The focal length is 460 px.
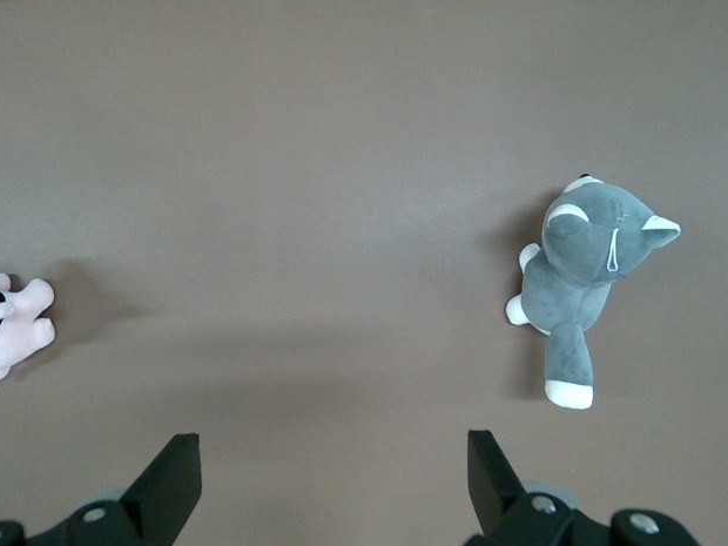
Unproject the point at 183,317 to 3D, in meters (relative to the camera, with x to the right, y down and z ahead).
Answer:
(-0.250, 0.062, 0.630)

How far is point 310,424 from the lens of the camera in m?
0.634

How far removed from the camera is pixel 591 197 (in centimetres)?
48.5

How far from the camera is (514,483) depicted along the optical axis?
11.5cm

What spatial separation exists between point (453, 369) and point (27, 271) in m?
0.609

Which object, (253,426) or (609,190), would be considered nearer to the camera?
(609,190)

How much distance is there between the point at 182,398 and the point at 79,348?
0.161 m

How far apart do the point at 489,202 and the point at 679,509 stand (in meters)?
0.510

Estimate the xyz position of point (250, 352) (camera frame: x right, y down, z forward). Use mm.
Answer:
(-158, 111, 631)

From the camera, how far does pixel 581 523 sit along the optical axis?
103 mm

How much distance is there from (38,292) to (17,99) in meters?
0.270

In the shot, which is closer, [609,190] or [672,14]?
[609,190]

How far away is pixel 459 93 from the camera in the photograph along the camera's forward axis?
61.9 centimetres

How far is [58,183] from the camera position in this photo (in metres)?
0.624

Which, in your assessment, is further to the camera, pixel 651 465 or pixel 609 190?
pixel 651 465

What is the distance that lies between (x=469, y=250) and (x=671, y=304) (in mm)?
293

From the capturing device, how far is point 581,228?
1.565ft

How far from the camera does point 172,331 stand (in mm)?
631

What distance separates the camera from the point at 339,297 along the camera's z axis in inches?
24.76

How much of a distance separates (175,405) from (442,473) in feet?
1.268

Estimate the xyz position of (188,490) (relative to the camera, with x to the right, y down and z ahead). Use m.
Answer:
(-0.055, 0.068, 0.141)
